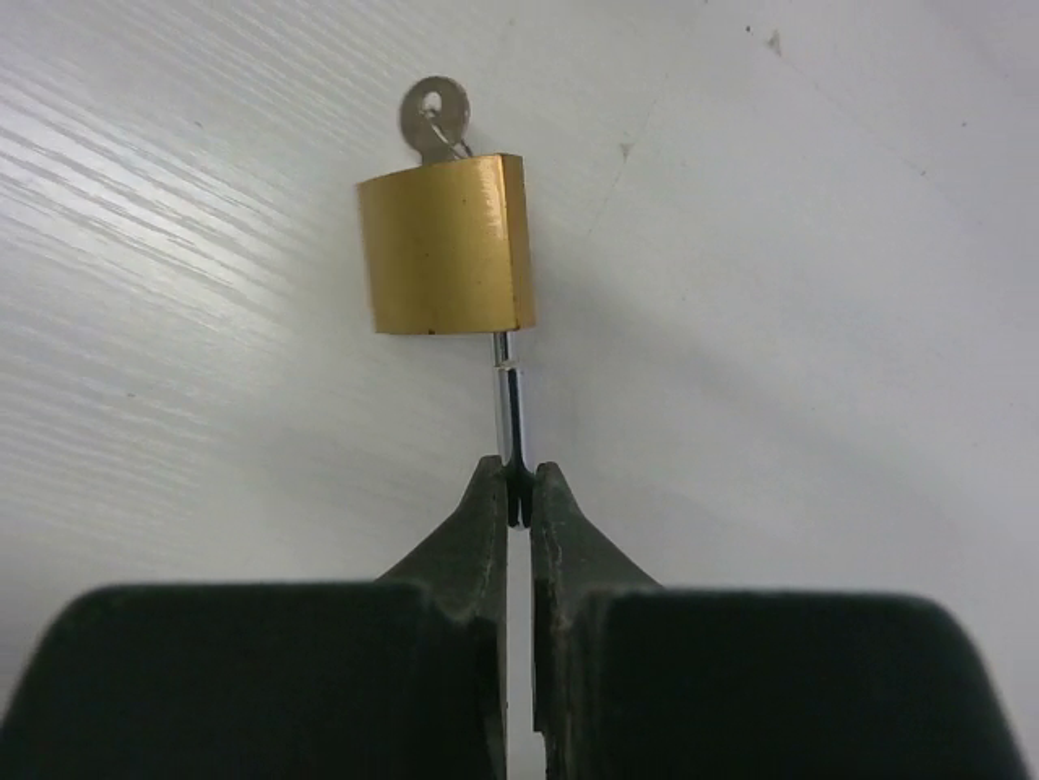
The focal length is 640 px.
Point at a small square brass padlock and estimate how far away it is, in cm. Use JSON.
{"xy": [447, 241], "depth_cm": 14.6}
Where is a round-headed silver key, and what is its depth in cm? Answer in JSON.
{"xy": [432, 114], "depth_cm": 17.2}
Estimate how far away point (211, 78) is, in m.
0.156
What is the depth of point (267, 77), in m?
0.159
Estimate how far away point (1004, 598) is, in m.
0.272
